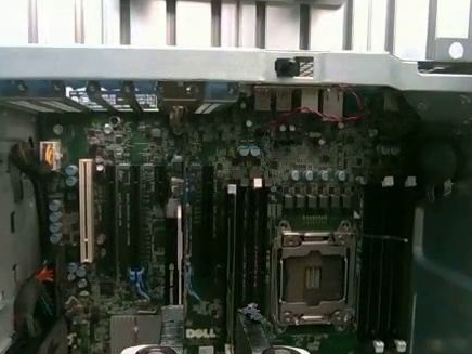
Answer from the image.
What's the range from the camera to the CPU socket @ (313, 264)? 0.377m.
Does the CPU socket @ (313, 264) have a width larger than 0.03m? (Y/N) Y.
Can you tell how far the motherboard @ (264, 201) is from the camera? 0.368m.
